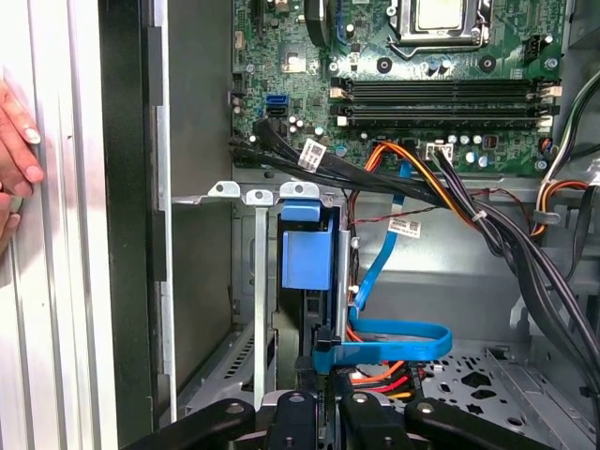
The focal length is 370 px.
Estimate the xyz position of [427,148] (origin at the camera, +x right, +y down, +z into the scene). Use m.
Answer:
(0.094, -0.059, 0.268)

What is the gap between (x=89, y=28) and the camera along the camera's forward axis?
338mm

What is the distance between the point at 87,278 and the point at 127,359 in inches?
9.48

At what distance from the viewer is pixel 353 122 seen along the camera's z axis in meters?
0.281

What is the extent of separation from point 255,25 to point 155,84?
17.6 cm

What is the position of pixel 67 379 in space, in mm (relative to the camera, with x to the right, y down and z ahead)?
(-240, 155, 381)

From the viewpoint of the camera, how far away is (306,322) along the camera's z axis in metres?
0.176

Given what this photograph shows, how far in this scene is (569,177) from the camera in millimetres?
284

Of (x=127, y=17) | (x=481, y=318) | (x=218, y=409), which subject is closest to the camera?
(x=218, y=409)

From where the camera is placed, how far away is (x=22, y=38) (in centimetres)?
34.7

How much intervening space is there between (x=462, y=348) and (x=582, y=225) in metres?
0.145

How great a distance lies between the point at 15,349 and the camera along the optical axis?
15.28 inches

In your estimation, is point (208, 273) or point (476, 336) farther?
point (476, 336)

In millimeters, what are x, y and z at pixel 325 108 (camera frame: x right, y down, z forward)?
(22, -97, 295)

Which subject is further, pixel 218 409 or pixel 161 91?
pixel 161 91

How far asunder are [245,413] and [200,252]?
166 mm

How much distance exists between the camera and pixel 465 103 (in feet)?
0.898

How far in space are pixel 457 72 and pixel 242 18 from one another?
0.571 ft

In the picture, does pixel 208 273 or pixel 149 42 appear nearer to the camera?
pixel 149 42

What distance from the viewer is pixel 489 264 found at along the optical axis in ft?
1.016

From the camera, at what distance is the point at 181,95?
212 mm

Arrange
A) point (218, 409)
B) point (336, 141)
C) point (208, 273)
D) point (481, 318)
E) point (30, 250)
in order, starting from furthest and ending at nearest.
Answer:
point (30, 250) > point (481, 318) > point (336, 141) > point (208, 273) > point (218, 409)

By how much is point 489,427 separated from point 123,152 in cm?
16.1
